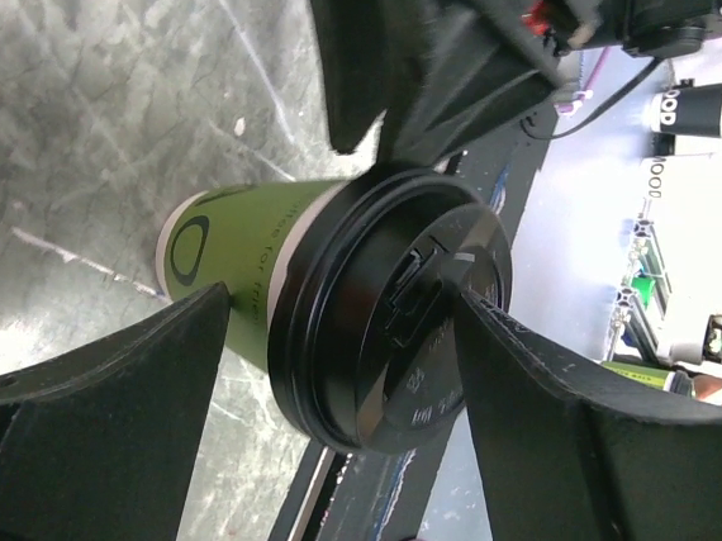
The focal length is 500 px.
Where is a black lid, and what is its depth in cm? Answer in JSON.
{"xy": [362, 351], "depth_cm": 11.9}
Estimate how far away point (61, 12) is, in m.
0.173
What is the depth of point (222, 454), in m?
0.247
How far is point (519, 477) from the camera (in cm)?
9.0
